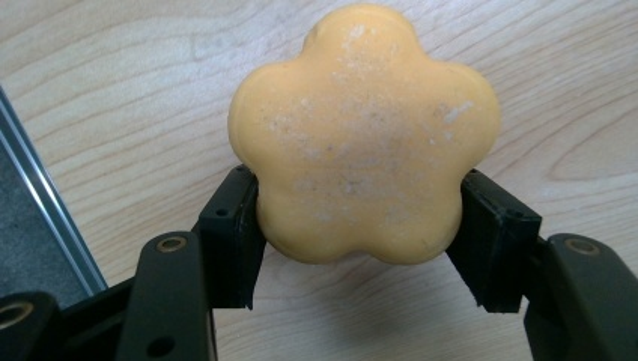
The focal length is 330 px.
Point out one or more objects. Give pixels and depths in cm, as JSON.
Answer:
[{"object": "orange flower-shaped soap", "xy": [361, 136], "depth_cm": 7.3}]

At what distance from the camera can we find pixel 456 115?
0.07 meters

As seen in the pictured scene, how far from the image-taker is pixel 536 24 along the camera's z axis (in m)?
0.11

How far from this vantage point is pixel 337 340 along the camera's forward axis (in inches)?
5.13

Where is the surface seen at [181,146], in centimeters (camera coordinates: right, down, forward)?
(-5.0, -1.2, 12.0)

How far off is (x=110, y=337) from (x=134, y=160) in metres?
0.08

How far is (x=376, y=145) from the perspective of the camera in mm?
73

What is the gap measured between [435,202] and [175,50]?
0.325 ft

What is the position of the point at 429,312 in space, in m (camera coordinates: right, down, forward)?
(0.044, 0.052, 0.126)

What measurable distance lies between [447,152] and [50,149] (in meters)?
0.14

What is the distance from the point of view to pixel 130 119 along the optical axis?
0.12m

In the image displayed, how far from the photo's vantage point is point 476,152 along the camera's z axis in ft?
0.25

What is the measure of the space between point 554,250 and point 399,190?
0.109ft

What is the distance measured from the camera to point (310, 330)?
0.427 ft

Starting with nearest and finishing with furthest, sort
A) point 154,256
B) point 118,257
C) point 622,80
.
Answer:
point 154,256, point 622,80, point 118,257

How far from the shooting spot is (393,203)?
7.7 cm

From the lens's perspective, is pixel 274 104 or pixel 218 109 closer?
pixel 274 104

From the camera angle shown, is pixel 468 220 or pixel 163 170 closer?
pixel 468 220
